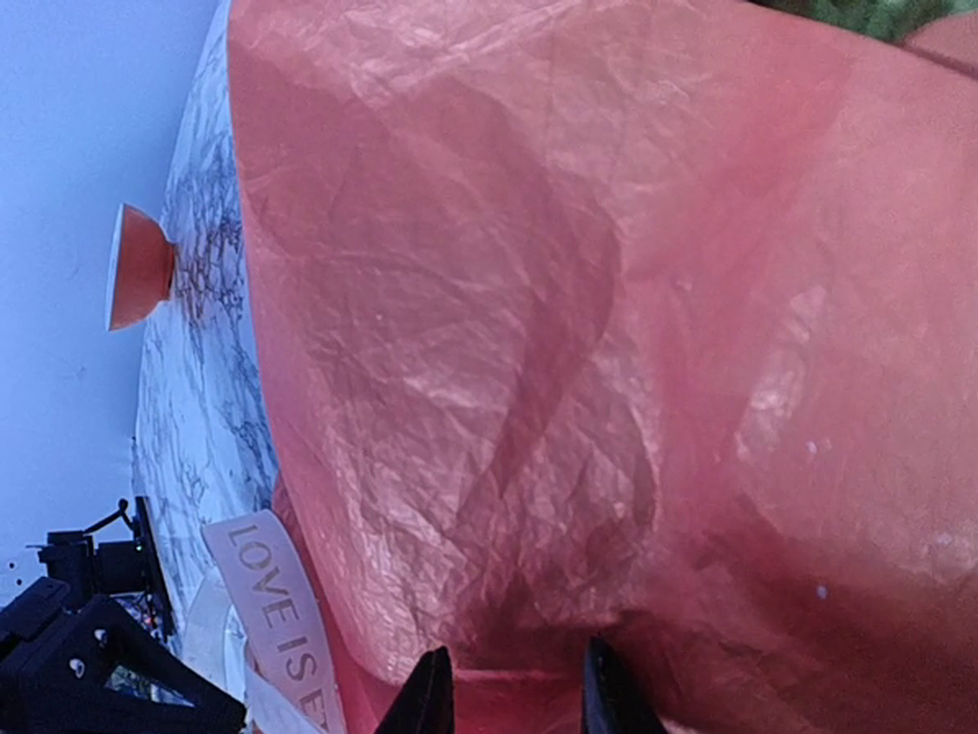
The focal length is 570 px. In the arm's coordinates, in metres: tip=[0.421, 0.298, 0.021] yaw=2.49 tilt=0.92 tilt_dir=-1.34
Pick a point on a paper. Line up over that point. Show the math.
Paper: at (649, 299)
Going straight down, the gripper lands at: (538, 665)
Error right in the picture: about 0.025 m
Error up in the picture: about 0.064 m
Picture right, in the arm's axes = (cos(yaw), sin(yaw)) = (cos(2.49), sin(2.49)) = (-0.795, 0.606)
Picture up, in the arm's axes = (-sin(yaw), cos(yaw)) = (-0.606, -0.795)
Move = error right * picture right + error up * picture up = 0.025 * (-0.795, 0.606) + 0.064 * (-0.606, -0.795) = (-0.059, -0.036) m
Target = tip + move = (0.421, 0.298) + (-0.059, -0.036) = (0.362, 0.262) m
Distance to move = sqrt((-0.059)^2 + (-0.036)^2) = 0.069 m
Lined up before the move (within 0.02 m)? 0.069 >= 0.02, so no
